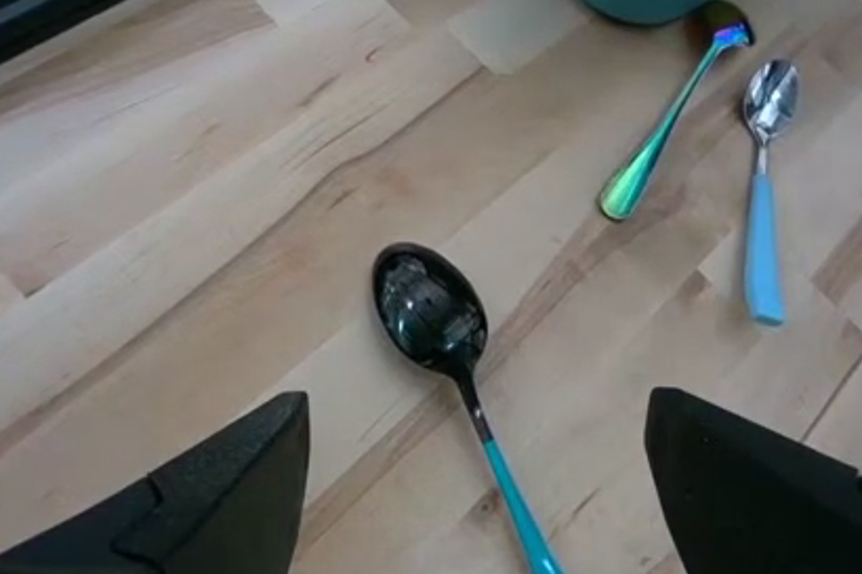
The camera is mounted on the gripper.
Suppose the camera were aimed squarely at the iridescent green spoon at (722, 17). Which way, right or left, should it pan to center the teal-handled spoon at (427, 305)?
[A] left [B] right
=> [A] left
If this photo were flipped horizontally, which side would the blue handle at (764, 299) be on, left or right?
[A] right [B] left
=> [B] left
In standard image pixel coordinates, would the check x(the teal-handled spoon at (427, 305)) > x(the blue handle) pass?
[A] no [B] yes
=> [A] no
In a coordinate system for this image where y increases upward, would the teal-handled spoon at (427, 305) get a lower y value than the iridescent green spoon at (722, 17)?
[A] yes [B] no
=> [A] yes
